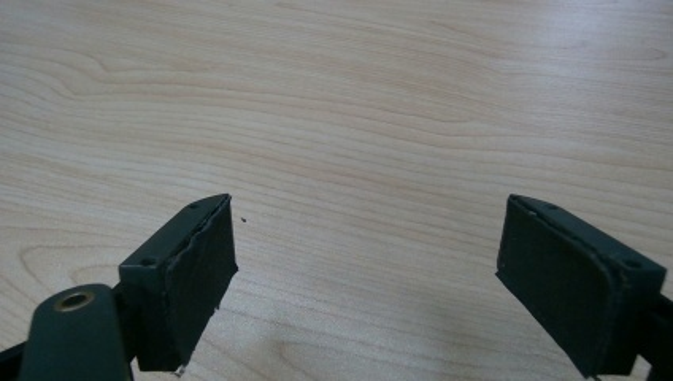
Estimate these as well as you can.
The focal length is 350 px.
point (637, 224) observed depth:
0.138 m
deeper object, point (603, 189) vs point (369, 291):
point (603, 189)
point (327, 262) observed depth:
0.133 m
